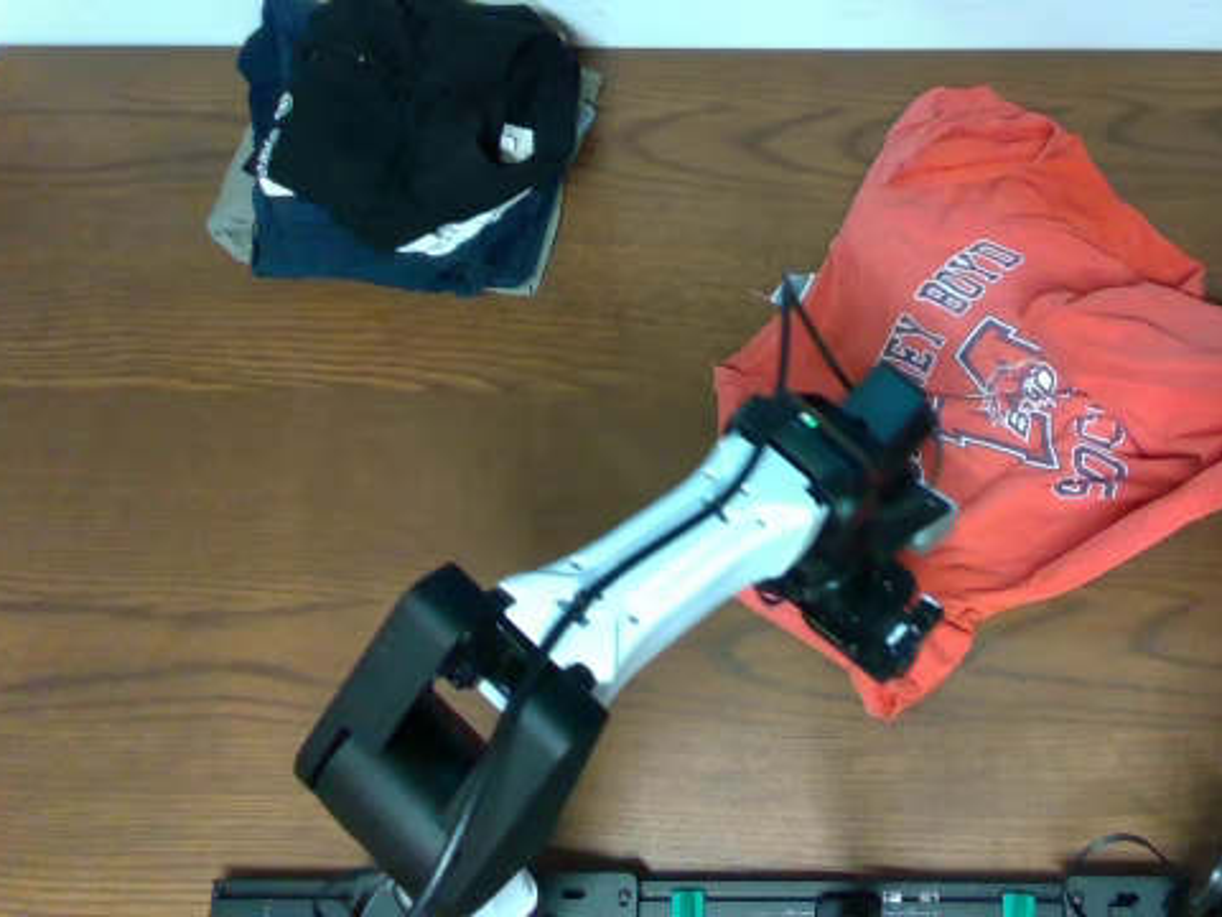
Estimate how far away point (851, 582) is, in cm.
72.2
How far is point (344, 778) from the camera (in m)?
0.459
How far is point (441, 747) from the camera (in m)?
0.467
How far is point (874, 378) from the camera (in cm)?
67.8
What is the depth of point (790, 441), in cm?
59.1
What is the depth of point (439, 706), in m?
0.486
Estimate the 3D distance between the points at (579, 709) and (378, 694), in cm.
8.3
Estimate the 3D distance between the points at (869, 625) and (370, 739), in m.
0.351
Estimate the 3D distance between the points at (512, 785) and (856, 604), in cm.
34.4
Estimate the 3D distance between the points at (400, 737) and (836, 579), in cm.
31.1
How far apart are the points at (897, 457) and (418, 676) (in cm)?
33.5
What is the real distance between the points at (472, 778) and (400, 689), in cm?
4.5
